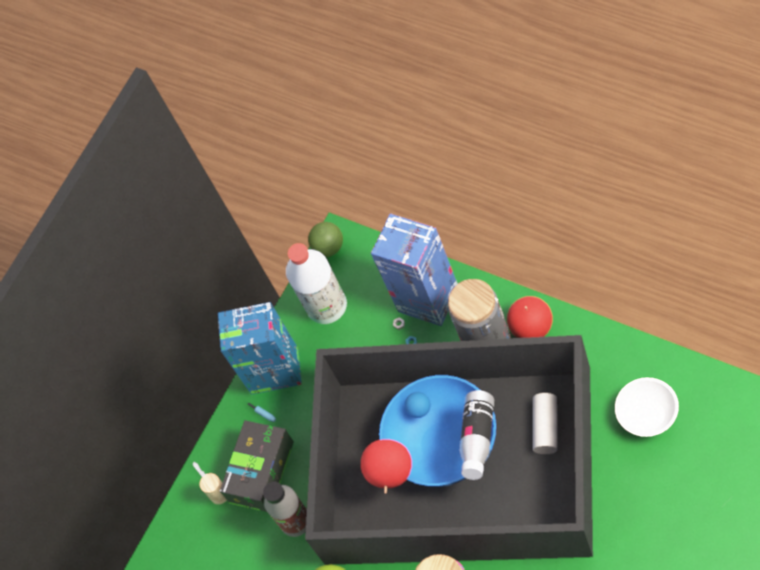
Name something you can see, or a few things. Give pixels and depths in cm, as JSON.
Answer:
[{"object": "bottle", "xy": [314, 284], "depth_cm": 279.1}, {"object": "cylinder", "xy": [212, 488], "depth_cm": 276.1}]

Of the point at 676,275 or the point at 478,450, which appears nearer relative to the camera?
the point at 478,450

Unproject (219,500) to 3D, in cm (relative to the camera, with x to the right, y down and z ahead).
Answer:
(-24.5, 32.9, 279.4)

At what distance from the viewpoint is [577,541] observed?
2.586 metres

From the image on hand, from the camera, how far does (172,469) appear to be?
3.433 meters

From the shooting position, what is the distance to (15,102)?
4.156m

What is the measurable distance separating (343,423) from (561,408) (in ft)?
1.110

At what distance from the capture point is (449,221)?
3780 mm

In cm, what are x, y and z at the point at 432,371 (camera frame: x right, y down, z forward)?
(8.0, 13.3, 278.7)

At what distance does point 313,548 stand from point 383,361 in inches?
11.97

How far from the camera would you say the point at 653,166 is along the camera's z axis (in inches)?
147.16

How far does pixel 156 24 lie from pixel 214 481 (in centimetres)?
168.4

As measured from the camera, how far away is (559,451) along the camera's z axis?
2.725m

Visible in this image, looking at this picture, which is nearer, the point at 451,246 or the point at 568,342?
the point at 568,342

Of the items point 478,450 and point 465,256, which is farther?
point 465,256

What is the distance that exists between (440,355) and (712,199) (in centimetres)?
114.1

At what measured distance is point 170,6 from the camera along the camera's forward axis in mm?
4185

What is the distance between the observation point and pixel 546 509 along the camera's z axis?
2.689 meters
